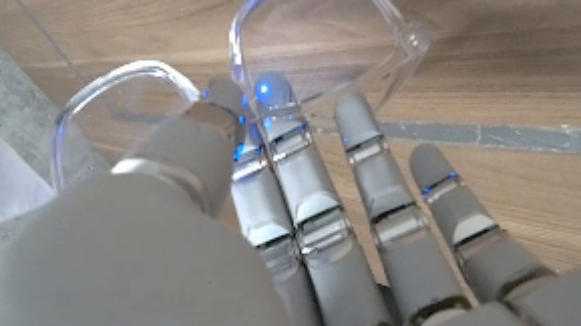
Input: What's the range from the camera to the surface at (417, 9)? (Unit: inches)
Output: Close to 11.5 inches.
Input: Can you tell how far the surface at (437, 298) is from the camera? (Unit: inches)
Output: Looks like 4.0 inches.
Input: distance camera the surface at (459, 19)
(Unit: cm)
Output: 28.1 centimetres.
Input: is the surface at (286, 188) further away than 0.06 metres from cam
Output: Yes.
